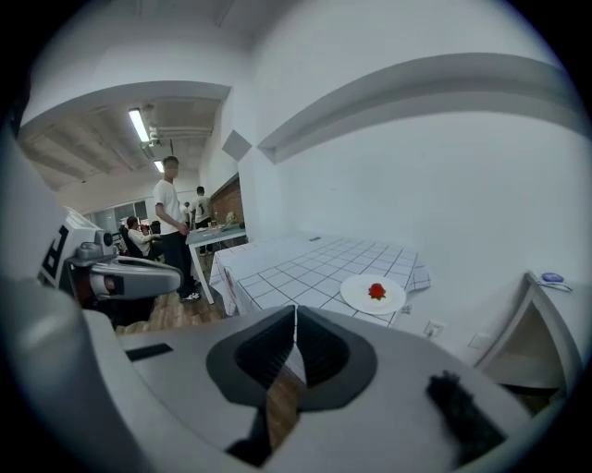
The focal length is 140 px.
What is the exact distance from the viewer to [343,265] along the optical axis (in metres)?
0.458

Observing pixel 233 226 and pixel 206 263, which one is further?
pixel 206 263

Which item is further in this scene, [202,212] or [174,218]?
[202,212]

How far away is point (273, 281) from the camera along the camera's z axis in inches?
15.77

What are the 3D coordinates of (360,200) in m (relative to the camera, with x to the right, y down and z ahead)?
(0.321, -0.182, 0.669)

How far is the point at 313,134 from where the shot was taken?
0.766 m

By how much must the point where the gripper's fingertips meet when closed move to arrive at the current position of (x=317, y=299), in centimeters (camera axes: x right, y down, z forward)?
(5.3, 9.5, 19.8)

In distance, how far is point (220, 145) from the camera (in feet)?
6.619

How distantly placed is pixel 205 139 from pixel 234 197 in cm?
261.6

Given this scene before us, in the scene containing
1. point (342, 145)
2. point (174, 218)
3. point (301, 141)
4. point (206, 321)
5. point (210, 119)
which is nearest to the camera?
point (342, 145)

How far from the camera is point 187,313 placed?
1.198m

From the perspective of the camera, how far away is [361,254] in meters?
0.533

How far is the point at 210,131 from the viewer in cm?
233.3

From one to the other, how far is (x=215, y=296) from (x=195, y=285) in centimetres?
51.5

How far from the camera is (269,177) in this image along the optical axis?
112.4 cm

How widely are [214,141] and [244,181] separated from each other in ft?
7.205

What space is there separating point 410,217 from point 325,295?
51.1 centimetres

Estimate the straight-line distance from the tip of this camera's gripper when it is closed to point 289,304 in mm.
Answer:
216

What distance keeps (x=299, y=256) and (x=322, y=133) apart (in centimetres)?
72.7

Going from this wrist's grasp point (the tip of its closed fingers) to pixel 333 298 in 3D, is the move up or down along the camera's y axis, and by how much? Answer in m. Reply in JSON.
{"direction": "down", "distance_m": 0.094}

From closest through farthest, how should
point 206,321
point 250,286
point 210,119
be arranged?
point 250,286
point 206,321
point 210,119

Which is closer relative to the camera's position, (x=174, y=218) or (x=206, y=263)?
(x=174, y=218)

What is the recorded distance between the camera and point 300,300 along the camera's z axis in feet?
1.009

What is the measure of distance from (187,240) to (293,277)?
139.6 centimetres

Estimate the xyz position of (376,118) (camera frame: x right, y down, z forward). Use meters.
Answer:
(0.362, -0.545, 0.479)

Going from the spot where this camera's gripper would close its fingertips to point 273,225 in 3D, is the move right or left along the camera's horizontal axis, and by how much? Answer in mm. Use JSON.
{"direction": "left", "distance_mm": 209}

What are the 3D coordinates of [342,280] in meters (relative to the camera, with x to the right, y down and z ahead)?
(0.126, 0.125, 0.372)
